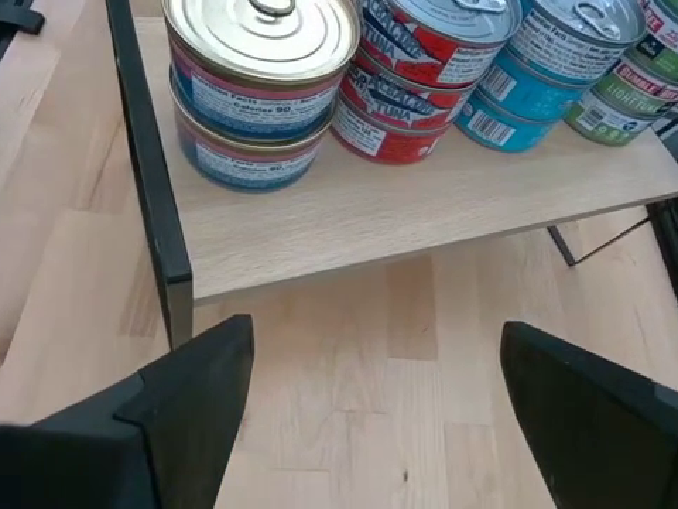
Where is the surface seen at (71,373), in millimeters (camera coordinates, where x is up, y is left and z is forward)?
(-84, 188, 318)

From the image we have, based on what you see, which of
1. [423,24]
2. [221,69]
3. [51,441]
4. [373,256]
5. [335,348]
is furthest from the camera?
[335,348]

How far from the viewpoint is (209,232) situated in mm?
235

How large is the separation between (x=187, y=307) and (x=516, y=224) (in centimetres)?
20.6

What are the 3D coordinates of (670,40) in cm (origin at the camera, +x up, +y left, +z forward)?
(13.3, -20.6, 28.1)

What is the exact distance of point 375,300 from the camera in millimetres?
406

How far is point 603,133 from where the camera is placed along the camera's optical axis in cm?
34.5

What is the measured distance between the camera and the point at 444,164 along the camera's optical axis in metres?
0.300

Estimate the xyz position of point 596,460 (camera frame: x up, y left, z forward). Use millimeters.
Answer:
(-33, -42, 73)

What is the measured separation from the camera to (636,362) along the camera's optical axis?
0.451m

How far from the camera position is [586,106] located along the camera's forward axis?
33.6 cm

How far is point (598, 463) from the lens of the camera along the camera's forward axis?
0.239 feet

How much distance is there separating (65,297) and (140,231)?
7.6cm

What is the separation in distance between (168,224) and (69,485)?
0.168 meters

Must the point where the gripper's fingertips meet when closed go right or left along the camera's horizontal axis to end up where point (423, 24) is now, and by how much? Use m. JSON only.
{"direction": "right", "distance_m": 0.027}

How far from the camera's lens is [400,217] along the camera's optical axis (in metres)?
0.272

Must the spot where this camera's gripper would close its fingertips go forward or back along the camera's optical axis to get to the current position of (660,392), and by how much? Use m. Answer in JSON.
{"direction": "back", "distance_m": 0.039}

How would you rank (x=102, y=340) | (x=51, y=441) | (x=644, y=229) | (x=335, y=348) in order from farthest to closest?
(x=644, y=229), (x=335, y=348), (x=102, y=340), (x=51, y=441)

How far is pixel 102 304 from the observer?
1.128ft

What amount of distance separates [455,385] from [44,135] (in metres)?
0.416

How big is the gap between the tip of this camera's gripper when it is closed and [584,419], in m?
0.046

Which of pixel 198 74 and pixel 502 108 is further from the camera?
pixel 502 108

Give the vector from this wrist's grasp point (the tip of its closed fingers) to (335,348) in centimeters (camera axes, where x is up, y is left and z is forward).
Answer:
(-5.8, 1.4, 26.7)

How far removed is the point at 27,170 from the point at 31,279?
0.326 feet

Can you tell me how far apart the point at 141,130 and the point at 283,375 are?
0.212m

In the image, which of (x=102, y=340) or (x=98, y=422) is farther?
(x=102, y=340)
